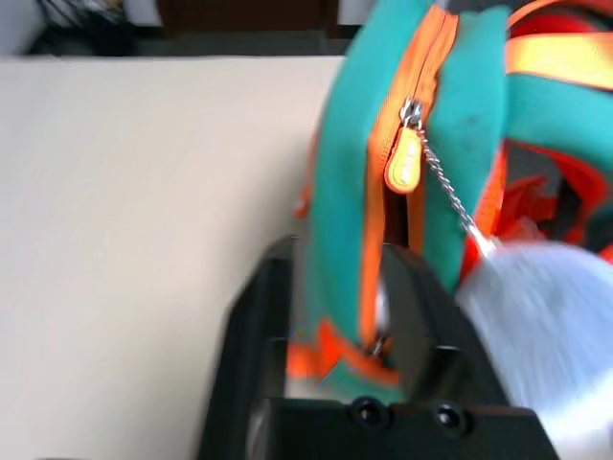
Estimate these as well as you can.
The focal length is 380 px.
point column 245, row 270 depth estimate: 33.9 centimeters
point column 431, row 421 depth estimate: 6.1 centimeters
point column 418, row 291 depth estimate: 10.1 centimeters
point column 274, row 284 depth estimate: 10.0 centimeters
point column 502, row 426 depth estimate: 6.2 centimeters
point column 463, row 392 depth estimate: 7.9 centimeters
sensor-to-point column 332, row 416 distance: 6.1 centimeters
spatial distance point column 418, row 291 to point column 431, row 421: 4.4 centimeters
